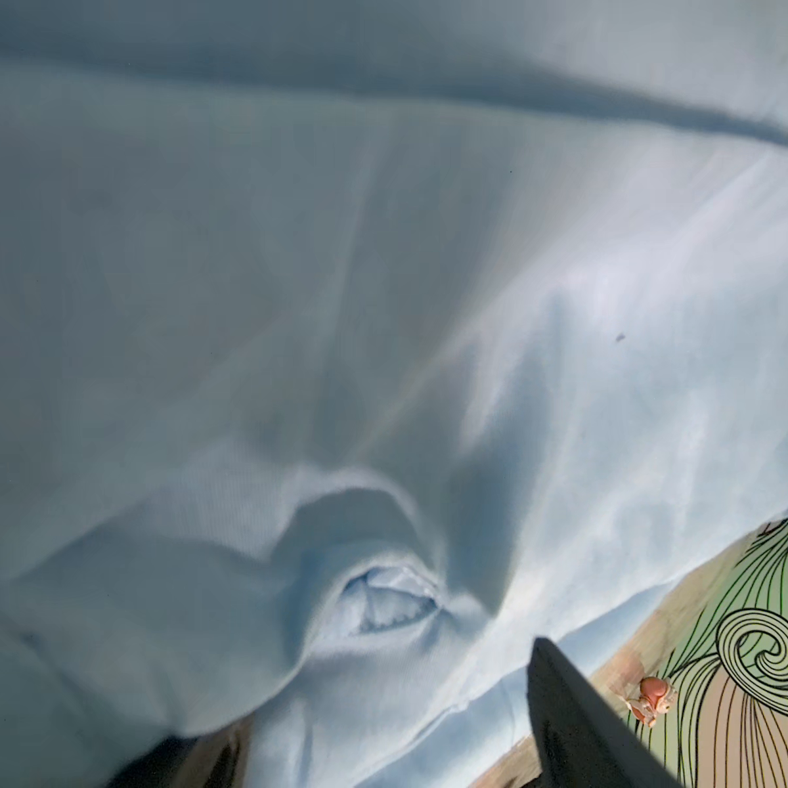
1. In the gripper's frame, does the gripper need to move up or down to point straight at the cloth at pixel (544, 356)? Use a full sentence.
To aim directly at the cloth at pixel (544, 356), the end effector must shift, in its own frame, up.
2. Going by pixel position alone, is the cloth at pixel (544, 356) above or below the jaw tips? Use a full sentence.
In the image, the cloth at pixel (544, 356) is above the jaw tips.
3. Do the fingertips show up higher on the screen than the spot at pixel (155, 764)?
Yes.
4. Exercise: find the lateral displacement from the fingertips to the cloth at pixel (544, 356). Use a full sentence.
Centering the tool tip on the cloth at pixel (544, 356) calls for a sideways translation of 0.033 m to the right.
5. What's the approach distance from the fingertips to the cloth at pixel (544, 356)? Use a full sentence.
For the fingertips to be even with the cloth at pixel (544, 356), the arm must advance 0.022 m.
